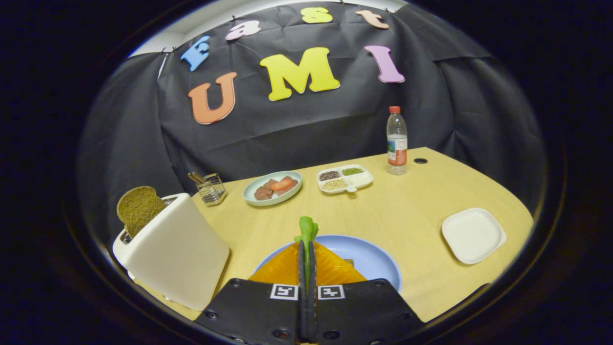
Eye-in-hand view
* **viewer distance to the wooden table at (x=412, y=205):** 11.4 inches.
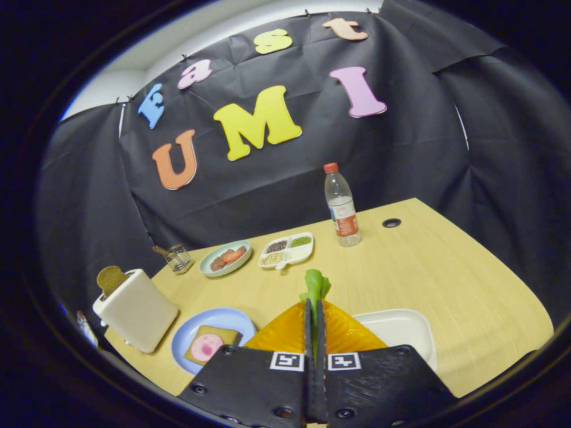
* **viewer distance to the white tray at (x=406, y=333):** 6.3 inches.
